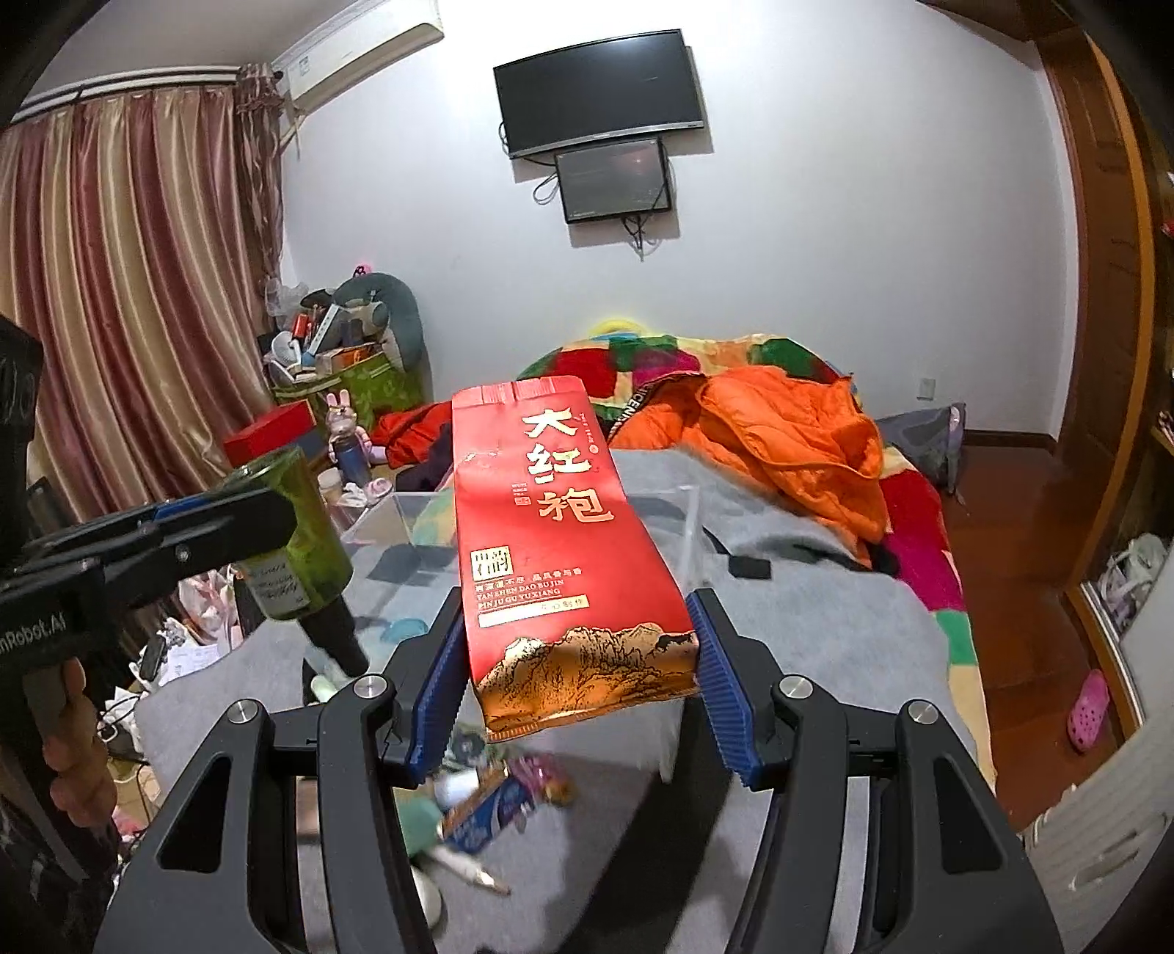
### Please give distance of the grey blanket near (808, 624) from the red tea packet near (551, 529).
212 mm

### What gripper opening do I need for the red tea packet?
53 mm

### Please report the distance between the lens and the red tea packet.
126 mm

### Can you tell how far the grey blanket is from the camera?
251 mm

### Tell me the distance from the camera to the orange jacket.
502 mm

